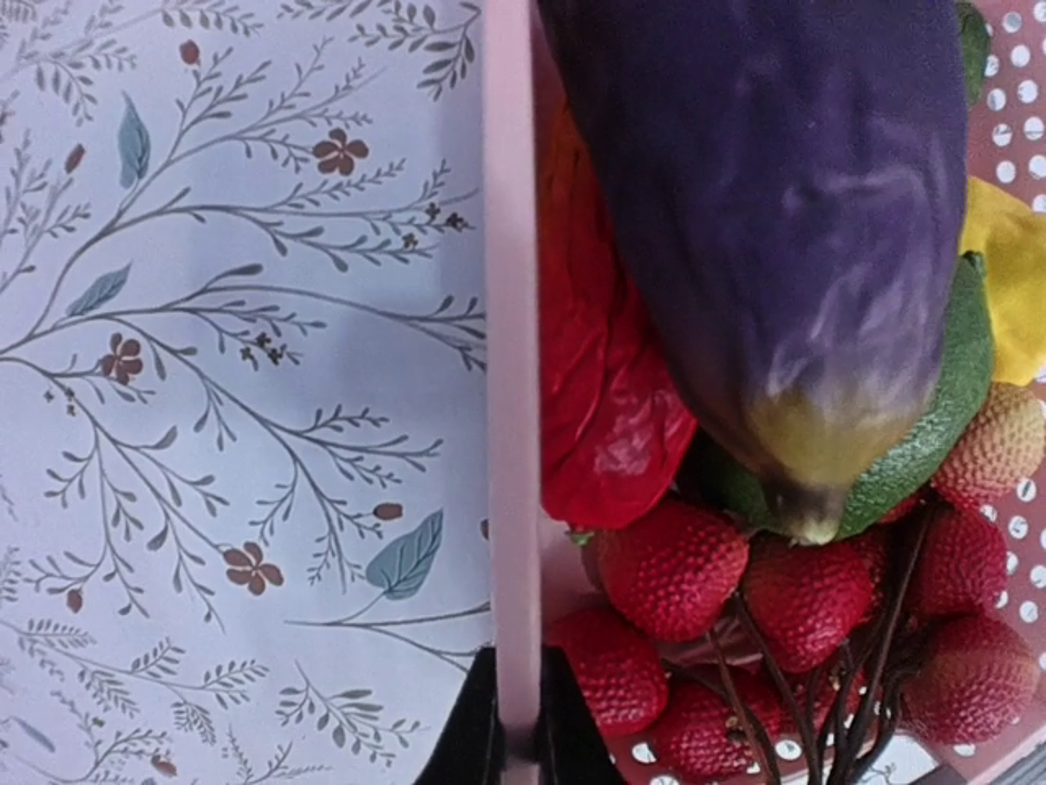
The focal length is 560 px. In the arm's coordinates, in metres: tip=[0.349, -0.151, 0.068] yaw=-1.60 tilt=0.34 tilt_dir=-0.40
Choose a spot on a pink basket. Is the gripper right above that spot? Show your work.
Pink basket: at (514, 409)
Spot straight below the gripper: (491, 533)
Gap right in the picture: about -0.003 m
Gap up in the picture: about 0.052 m
Picture right, in the arm's axes = (cos(yaw), sin(yaw)) = (cos(-1.60), sin(-1.60)) = (-0.029, -1.000)
Picture up, in the arm's axes = (-sin(yaw), cos(yaw)) = (1.000, -0.029)
Move = gap right * picture right + gap up * picture up = -0.003 * (-0.029, -1.000) + 0.052 * (1.000, -0.029) = (0.052, 0.001) m
New position = tip + move = (0.349, -0.151) + (0.052, 0.001) = (0.401, -0.150) m
Length of the move = sqrt(0.052^2 + 0.001^2) = 0.052 m
Lined up (within 0.02 m)? 0.052 >= 0.02, so no
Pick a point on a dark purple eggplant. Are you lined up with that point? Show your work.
Dark purple eggplant: at (775, 143)
Spot straight below the gripper: (491, 533)
Gap right in the picture: about 0.028 m
Gap up in the picture: about 0.085 m
Picture right, in the arm's axes = (cos(yaw), sin(yaw)) = (cos(-1.60), sin(-1.60)) = (-0.029, -1.000)
Picture up, in the arm's axes = (-sin(yaw), cos(yaw)) = (1.000, -0.029)
Move = gap right * picture right + gap up * picture up = 0.028 * (-0.029, -1.000) + 0.085 * (1.000, -0.029) = (0.084, -0.030) m
New position = tip + move = (0.349, -0.151) + (0.084, -0.030) = (0.433, -0.181) m
Length of the move = sqrt(0.084^2 + (-0.030)^2) = 0.089 m
Lined up (within 0.02 m)? 0.089 >= 0.02, so no
